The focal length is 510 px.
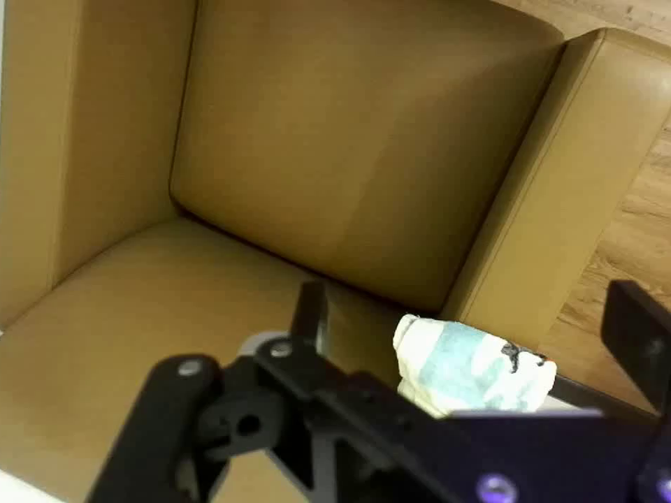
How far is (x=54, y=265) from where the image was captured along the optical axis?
2.436 ft

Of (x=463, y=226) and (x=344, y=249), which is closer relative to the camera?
(x=463, y=226)

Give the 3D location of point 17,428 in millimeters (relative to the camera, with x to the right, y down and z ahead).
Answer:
(-362, 203, 615)

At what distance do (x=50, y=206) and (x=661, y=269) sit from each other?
123.7 cm

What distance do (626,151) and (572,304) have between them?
85.1 cm

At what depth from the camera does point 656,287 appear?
1179 millimetres

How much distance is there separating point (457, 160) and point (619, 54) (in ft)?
0.987

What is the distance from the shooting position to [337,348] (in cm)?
78.1

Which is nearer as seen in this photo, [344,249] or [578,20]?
[344,249]

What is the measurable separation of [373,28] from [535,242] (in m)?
0.393

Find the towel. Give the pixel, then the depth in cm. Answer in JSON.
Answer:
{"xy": [472, 363], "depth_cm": 58.4}

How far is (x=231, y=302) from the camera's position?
82.7 cm

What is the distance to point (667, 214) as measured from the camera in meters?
1.117

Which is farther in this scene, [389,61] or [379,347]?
[379,347]

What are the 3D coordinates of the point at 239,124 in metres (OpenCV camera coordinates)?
(-0.155, -0.206, 0.847)

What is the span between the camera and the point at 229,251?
0.953 m

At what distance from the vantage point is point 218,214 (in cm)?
95.4

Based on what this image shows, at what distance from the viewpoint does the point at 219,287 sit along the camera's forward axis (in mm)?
850
